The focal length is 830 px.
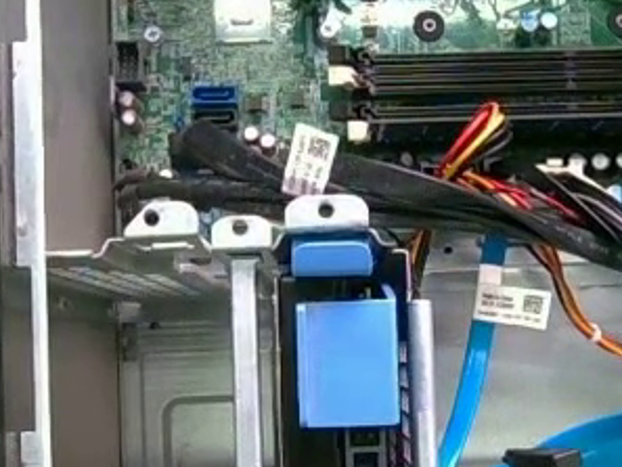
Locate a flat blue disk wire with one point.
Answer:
[595, 449]

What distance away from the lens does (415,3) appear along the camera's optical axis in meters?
0.328

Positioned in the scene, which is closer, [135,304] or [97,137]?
[97,137]

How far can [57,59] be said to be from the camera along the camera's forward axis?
0.260m

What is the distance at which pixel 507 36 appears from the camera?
0.326m

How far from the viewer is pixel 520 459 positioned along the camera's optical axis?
0.664 ft

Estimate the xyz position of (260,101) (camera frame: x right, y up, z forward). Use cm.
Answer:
(-1.9, 4.9, 32.1)

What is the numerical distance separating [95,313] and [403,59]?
146 mm

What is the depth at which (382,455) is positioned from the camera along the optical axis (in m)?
0.172

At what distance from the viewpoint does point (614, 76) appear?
31.6 cm

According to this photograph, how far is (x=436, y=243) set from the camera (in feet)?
1.069

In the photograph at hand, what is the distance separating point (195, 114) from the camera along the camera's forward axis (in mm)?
318

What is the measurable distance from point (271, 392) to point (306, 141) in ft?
0.296

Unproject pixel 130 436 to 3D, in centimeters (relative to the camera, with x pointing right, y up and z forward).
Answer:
(-6.9, -7.8, 31.6)

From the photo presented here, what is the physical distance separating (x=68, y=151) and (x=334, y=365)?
0.131m

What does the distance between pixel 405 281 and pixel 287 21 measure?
172 mm

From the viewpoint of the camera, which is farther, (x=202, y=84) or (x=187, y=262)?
(x=202, y=84)

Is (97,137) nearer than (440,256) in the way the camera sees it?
Yes
